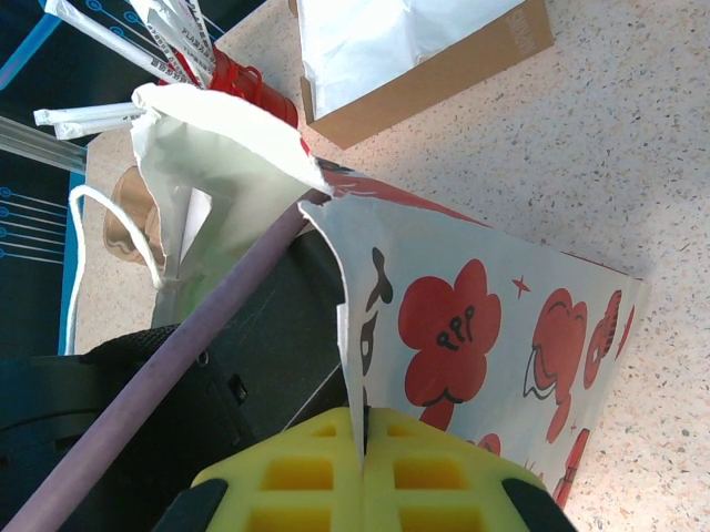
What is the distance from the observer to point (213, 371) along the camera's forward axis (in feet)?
0.395

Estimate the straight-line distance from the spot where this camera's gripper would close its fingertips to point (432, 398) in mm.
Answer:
30

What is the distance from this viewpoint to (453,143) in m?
0.371

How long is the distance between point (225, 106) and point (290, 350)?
0.062 meters

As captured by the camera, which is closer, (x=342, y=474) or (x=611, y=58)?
(x=342, y=474)

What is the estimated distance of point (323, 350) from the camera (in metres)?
0.100

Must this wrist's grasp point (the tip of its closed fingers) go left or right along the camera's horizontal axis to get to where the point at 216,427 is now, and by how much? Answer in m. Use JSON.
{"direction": "left", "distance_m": 0.039}

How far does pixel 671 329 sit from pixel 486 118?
0.207 metres

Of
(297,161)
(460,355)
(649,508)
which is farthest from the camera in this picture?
(649,508)

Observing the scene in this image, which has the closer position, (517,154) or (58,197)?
(517,154)

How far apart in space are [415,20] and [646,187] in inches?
8.68

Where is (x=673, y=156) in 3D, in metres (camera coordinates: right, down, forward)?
(0.206, -0.074, 0.279)

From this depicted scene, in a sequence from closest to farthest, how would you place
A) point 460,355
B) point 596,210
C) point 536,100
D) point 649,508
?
point 460,355, point 649,508, point 596,210, point 536,100

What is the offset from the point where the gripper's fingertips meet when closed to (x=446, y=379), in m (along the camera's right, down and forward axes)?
(0.024, -0.004, 0.027)

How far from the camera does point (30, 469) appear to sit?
9.9 centimetres

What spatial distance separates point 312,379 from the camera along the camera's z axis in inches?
3.97

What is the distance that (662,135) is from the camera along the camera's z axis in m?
0.285

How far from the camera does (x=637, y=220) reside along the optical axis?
284 millimetres

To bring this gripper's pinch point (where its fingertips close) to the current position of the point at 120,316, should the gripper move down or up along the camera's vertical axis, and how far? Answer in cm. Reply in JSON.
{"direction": "down", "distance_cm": 3.2}

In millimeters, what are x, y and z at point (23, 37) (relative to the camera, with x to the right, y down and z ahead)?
(-459, -322, 595)

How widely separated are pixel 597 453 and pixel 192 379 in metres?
0.265

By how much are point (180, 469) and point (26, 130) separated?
88.5cm

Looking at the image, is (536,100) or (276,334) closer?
(276,334)

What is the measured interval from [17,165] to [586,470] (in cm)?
95.1

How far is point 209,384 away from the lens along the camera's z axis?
121mm

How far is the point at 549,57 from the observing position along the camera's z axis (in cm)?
33.6

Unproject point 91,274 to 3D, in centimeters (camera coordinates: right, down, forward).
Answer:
(-43.0, 0.6, 69.9)
